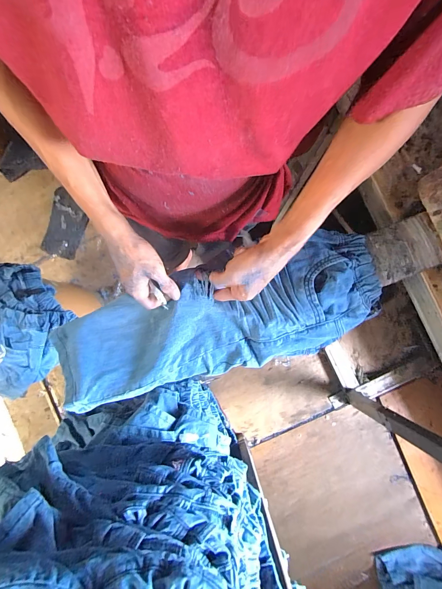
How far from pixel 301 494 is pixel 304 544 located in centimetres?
19.6

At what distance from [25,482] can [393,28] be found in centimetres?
78.1

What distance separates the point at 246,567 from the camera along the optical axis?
45.4cm

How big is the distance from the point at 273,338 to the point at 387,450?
4.114ft

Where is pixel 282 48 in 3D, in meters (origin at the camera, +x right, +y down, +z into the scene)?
(0.042, -0.167, 0.198)

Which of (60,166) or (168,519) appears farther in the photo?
(168,519)

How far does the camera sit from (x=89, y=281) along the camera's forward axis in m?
1.48

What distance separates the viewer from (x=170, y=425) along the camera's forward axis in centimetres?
86.2

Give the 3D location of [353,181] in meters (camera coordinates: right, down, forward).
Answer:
(0.154, -0.131, 0.339)

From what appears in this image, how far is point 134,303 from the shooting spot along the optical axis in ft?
1.68

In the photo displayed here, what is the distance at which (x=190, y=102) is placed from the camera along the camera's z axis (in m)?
0.24

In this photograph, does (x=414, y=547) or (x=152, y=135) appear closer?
(x=152, y=135)

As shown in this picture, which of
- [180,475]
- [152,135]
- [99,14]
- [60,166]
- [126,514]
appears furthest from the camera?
[180,475]

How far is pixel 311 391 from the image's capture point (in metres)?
1.34

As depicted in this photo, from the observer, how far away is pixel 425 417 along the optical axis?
1.21 metres

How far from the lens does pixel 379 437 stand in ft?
4.32

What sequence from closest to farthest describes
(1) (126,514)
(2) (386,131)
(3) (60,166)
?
(2) (386,131)
(3) (60,166)
(1) (126,514)

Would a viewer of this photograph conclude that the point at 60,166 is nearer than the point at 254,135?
No

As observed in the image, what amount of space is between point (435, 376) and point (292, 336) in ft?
3.60

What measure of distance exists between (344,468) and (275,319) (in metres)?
1.23

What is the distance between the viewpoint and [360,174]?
33.7 centimetres

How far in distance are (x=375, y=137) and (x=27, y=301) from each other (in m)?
0.92

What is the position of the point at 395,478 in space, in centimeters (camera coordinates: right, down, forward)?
(78.0, 82.5, 130.5)
